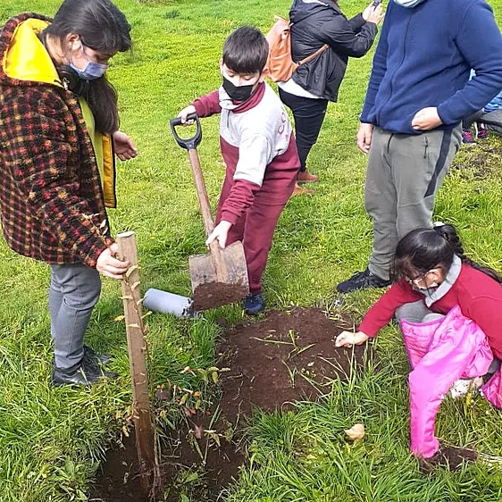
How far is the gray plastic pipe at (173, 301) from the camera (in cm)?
322.7
